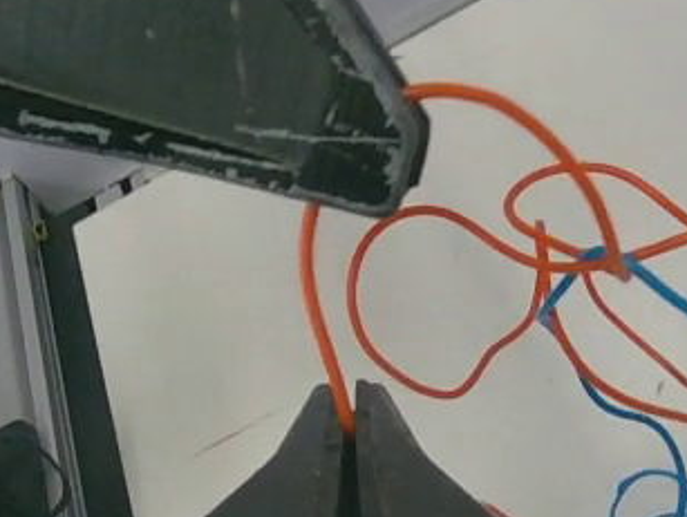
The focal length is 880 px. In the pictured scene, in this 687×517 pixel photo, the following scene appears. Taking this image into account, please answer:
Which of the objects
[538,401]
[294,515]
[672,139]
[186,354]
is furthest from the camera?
[186,354]

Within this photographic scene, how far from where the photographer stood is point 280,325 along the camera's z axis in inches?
19.47

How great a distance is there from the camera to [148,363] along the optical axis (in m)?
0.515

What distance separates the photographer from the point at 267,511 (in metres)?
0.090

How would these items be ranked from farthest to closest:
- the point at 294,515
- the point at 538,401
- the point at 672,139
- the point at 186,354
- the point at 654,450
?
the point at 186,354 > the point at 672,139 > the point at 538,401 > the point at 654,450 > the point at 294,515

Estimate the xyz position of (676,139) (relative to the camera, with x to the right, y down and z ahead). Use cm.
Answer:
(17.9, -6.3, 46.7)

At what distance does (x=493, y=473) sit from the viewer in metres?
0.405

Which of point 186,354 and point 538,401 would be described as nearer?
point 538,401

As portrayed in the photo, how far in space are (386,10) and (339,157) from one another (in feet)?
1.874

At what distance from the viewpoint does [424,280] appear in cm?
47.6

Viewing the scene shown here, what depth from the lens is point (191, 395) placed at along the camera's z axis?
1.613 ft

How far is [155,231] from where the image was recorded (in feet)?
1.875

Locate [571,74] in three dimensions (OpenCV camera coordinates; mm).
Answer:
(135, -108, 516)

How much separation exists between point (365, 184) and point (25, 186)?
1.987 feet

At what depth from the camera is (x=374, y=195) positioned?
10.6 cm

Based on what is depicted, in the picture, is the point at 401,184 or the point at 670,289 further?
the point at 670,289

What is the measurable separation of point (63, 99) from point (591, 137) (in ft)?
1.383

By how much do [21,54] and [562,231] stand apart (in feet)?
1.274

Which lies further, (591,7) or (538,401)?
(591,7)

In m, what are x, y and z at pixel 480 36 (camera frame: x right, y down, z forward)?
(0.087, -0.140, 0.560)

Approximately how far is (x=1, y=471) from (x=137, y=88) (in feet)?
1.443

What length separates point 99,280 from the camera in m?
0.566

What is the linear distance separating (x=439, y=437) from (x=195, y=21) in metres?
0.349
